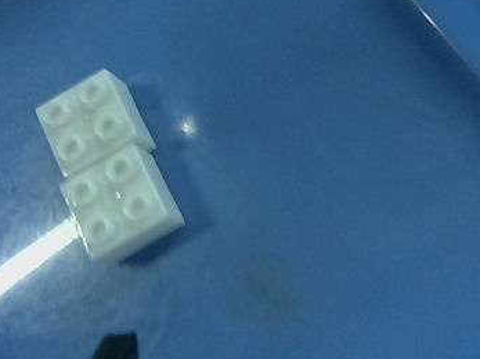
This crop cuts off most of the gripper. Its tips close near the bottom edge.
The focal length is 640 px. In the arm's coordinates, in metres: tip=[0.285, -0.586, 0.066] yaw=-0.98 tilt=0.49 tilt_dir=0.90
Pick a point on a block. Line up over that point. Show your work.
Block: pixel (91, 120)
Spot straight below the gripper: (351, 351)
Offset right in the image ≈ -0.091 m
Offset up in the image ≈ 0.084 m
Image right, in the arm's axes = (cos(yaw), sin(yaw)) = (cos(-0.98), sin(-0.98)) = (0.557, -0.830)
Image up, in the arm's axes = (-sin(yaw), cos(yaw)) = (0.830, 0.557)
Move = offset right × image right + offset up × image up = -0.091 × (0.557, -0.830) + 0.084 × (0.830, 0.557) = (0.019, 0.122) m
Target = tip + move = (0.285, -0.586) + (0.019, 0.122) = (0.304, -0.464) m
Distance to move = √(0.019² + 0.122²) = 0.123 m
Lined up already (within 0.02 m)? 0.123 ≥ 0.02, so no
